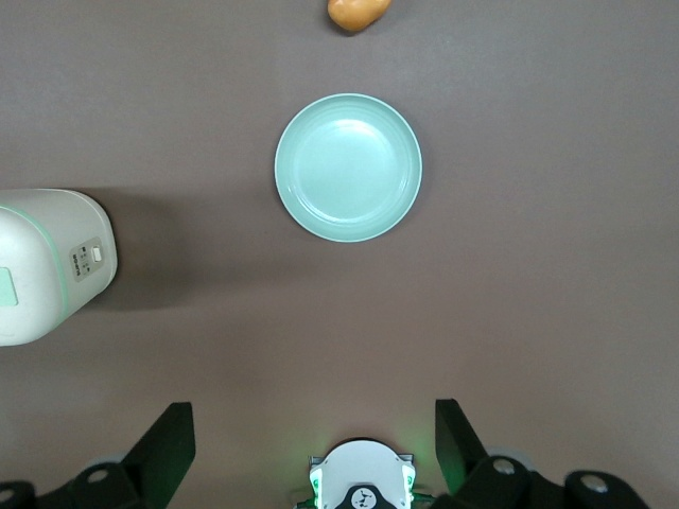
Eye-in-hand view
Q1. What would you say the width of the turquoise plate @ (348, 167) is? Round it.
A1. 20 centimeters

